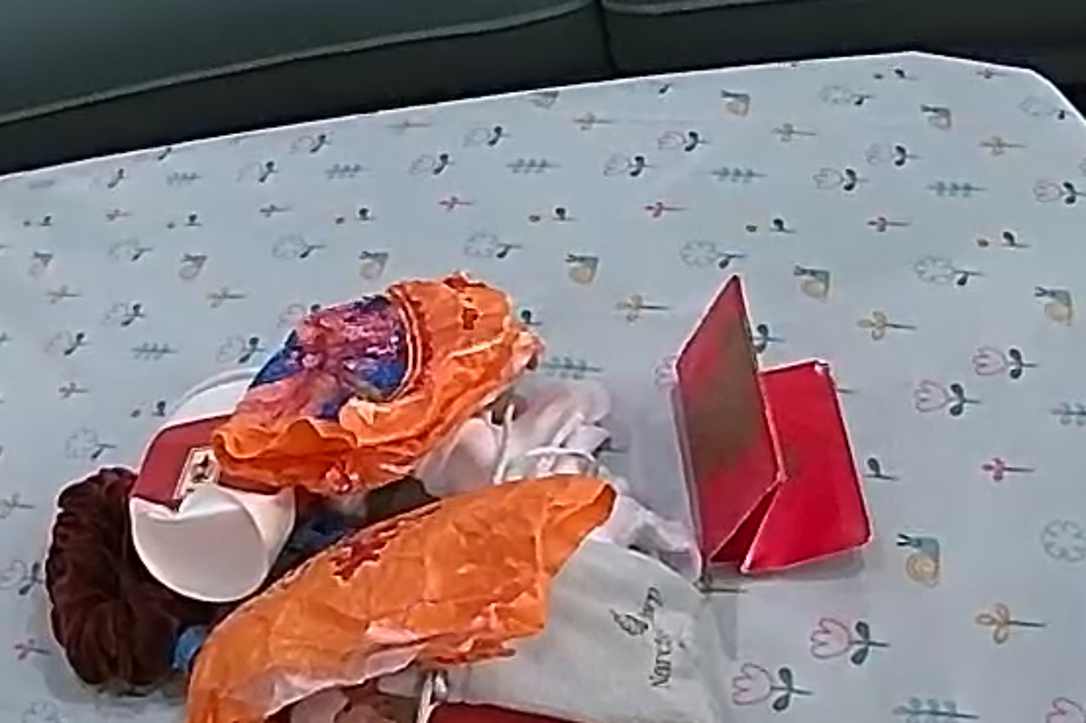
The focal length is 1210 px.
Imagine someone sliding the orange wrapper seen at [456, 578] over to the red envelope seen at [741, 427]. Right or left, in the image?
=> right
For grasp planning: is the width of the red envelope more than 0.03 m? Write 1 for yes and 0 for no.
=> 1
